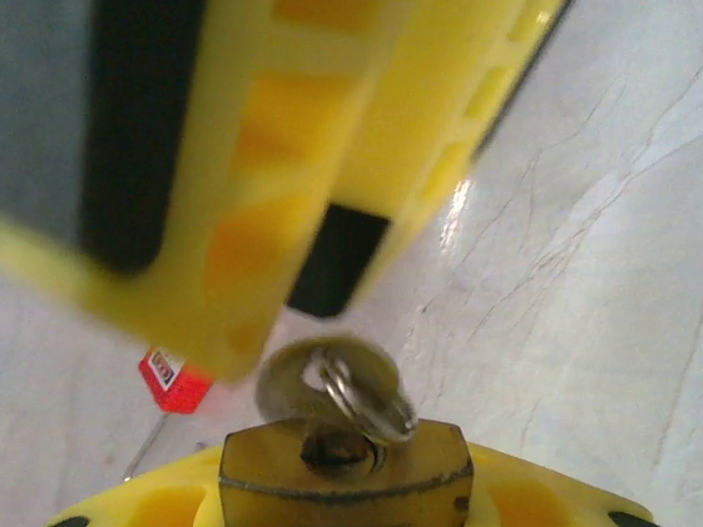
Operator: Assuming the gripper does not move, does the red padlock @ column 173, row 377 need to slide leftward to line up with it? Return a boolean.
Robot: false
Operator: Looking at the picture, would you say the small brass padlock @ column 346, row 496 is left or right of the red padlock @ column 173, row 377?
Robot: right
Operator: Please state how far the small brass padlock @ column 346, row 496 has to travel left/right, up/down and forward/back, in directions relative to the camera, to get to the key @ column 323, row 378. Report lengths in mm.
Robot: left by 3 mm / up by 13 mm / forward by 8 mm
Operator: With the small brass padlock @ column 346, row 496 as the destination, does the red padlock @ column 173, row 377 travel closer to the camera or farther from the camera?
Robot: closer
